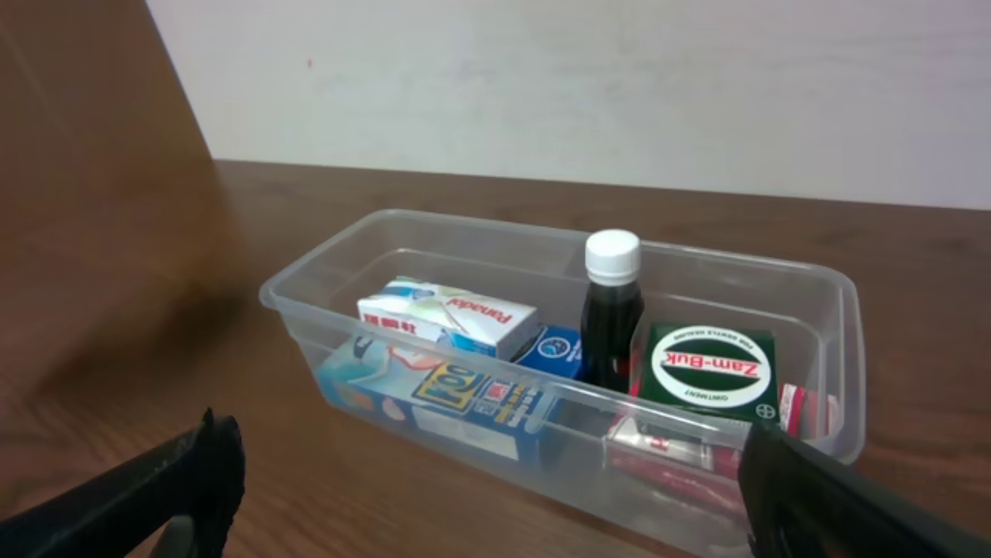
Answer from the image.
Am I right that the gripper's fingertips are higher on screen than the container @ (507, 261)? No.
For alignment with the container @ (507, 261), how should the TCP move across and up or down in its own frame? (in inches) Go 0.4 inches to the right and 2.7 inches down.
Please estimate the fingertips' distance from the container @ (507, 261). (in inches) Around 10.5 inches to the container @ (507, 261).
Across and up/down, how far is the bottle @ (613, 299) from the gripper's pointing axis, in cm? The alignment correction needed for the bottle @ (613, 299) in the gripper frame is 6.7 centimeters to the right and 5.6 centimeters down.
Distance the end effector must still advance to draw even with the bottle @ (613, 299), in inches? Looks like 7.0 inches.
